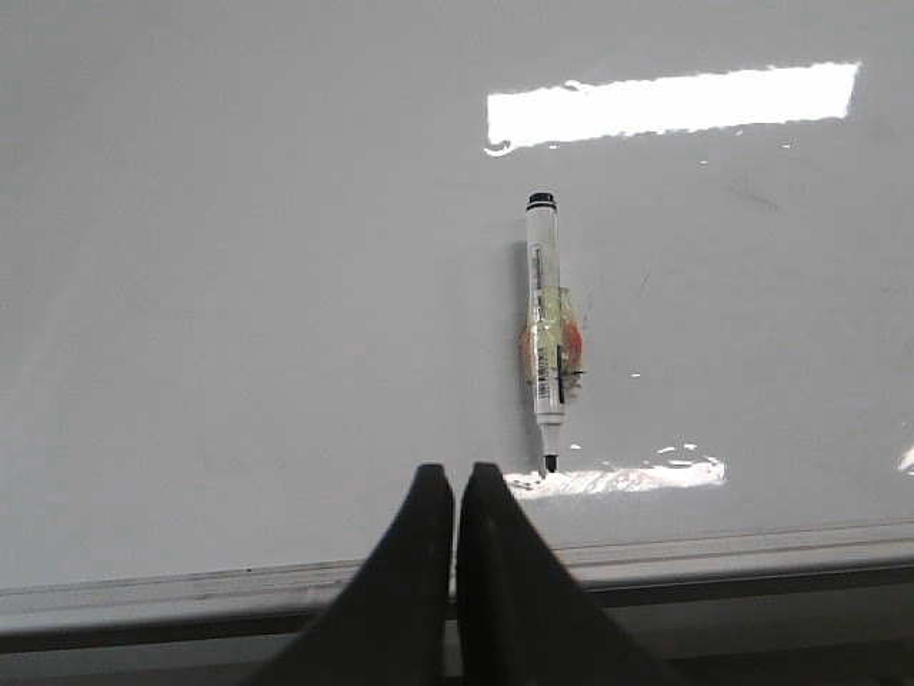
**Left/right offset of the board located at [257, 286] with respect to the end effector? Use a full sentence.**
I need to move sideways to line up with the board located at [257, 286], and the move is 10.0 cm left.

**50 cm forward along the gripper axis — would that still leave it short of the board located at [257, 286]? (Y/N)**
N.

